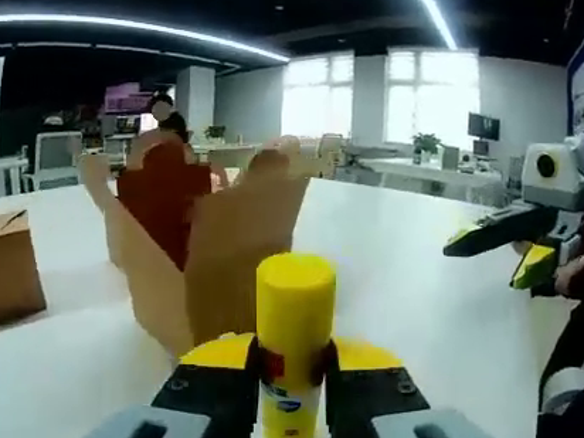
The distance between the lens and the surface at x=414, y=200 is 30.8 inches.
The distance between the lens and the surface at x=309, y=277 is 3.6 inches.
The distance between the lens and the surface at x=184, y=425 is 2.1 inches.
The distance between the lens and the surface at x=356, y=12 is 122.1 inches.
